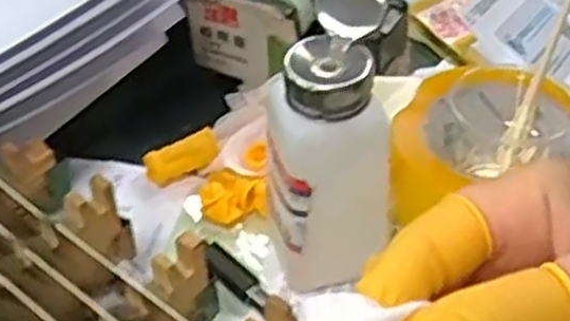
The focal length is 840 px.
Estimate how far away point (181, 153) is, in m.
0.48
